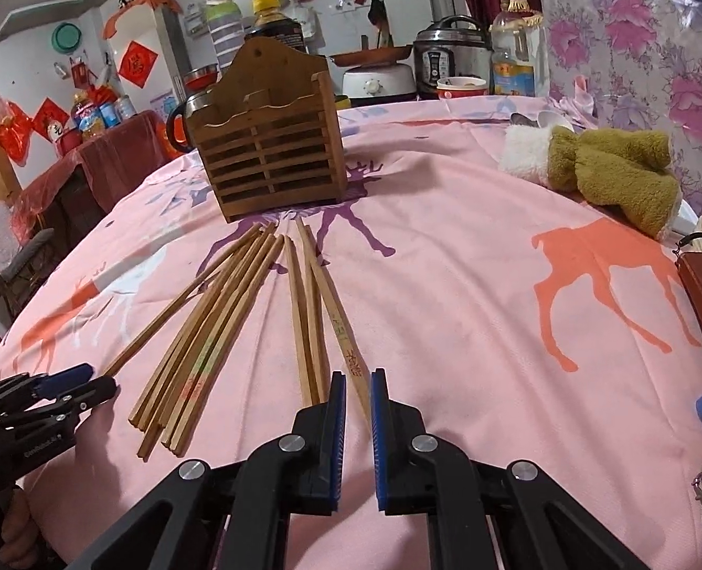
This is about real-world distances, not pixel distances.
Between the point at x=594, y=297 and the point at x=346, y=228, what's the distance?
about 20.1 cm
Between the point at x=504, y=66 and the point at x=522, y=92, what's the distance?
about 7.3 cm
Between the point at x=439, y=165 and the point at x=178, y=455, what's the distance?
about 35.4 cm
For this image, is the point at x=178, y=455 less than 30 cm away from the camera? Write 1 for yes and 0 for no.
1
Give me the depth of the point at x=513, y=90.
about 58.1 cm
camera to the point at x=439, y=165 distance pls
about 33.2 cm
I want the one farther from the camera, the point at x=504, y=66 or the point at x=594, y=297.
the point at x=504, y=66
which of the point at x=346, y=228 and the point at x=522, y=92 does the camera see from farther away
the point at x=522, y=92
